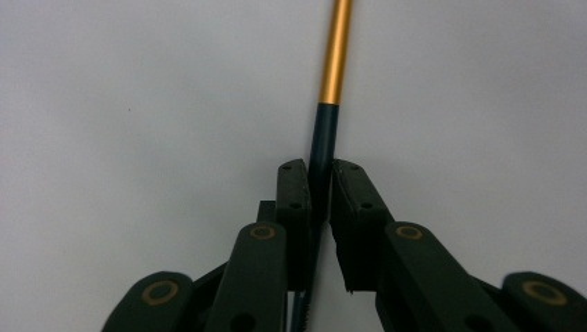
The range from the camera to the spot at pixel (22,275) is 4 inches.
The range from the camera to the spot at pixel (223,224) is 4 inches.
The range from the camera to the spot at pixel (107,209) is 4 inches.
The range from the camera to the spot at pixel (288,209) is 3 inches.
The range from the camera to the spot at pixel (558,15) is 4 inches.
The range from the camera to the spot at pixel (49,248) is 4 inches.
